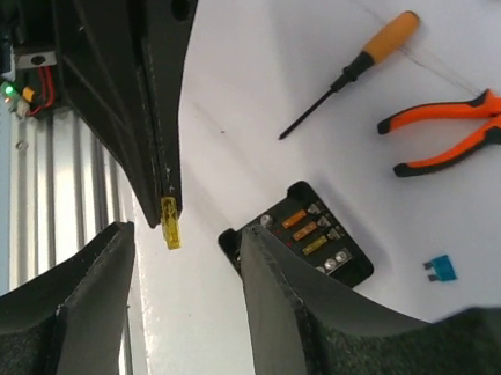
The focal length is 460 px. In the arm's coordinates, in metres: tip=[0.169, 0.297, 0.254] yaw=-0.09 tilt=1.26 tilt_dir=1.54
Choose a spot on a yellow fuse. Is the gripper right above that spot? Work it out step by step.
Yellow fuse: pixel (170, 218)
Going straight down, the gripper lands at: (247, 306)
Gap right in the picture ≈ -0.009 m
Gap up in the picture ≈ 0.012 m
Picture right, in the arm's axes = (cos(yaw), sin(yaw)) = (cos(-0.09), sin(-0.09)) = (0.996, -0.090)
Picture up, in the arm's axes = (-sin(yaw), cos(yaw)) = (0.090, 0.996)
Move = gap right × picture right + gap up × picture up = -0.009 × (0.996, -0.090) + 0.012 × (0.090, 0.996) = (-0.008, 0.013) m
Target = tip + move = (0.169, 0.297) + (-0.008, 0.013) = (0.161, 0.310) m
Distance to move = √((-0.008)² + 0.013²) = 0.015 m
Lined up (within 0.02 m)? 0.015 < 0.02, so yes
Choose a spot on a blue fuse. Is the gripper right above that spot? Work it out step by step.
Blue fuse: pixel (442, 267)
Going straight down, the gripper lands at: (247, 306)
Gap right in the picture ≈ 0.147 m
Gap up in the picture ≈ 0.023 m
Picture right, in the arm's axes = (cos(yaw), sin(yaw)) = (cos(-0.09), sin(-0.09)) = (0.996, -0.090)
Picture up, in the arm's axes = (-sin(yaw), cos(yaw)) = (0.090, 0.996)
Move = gap right × picture right + gap up × picture up = 0.147 × (0.996, -0.090) + 0.023 × (0.090, 0.996) = (0.148, 0.010) m
Target = tip + move = (0.169, 0.297) + (0.148, 0.010) = (0.317, 0.307) m
Distance to move = √(0.148² + 0.010²) = 0.148 m
Lined up (within 0.02 m)? 0.148 ≥ 0.02, so no
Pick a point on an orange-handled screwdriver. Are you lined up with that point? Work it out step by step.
Orange-handled screwdriver: pixel (396, 32)
Going straight down, the gripper lands at: (247, 306)
Gap right in the picture ≈ 0.142 m
Gap up in the picture ≈ 0.222 m
Picture right, in the arm's axes = (cos(yaw), sin(yaw)) = (cos(-0.09), sin(-0.09)) = (0.996, -0.090)
Picture up, in the arm's axes = (-sin(yaw), cos(yaw)) = (0.090, 0.996)
Move = gap right × picture right + gap up × picture up = 0.142 × (0.996, -0.090) + 0.222 × (0.090, 0.996) = (0.161, 0.208) m
Target = tip + move = (0.169, 0.297) + (0.161, 0.208) = (0.330, 0.505) m
Distance to move = √(0.161² + 0.208²) = 0.263 m
Lined up (within 0.02 m)? 0.263 ≥ 0.02, so no
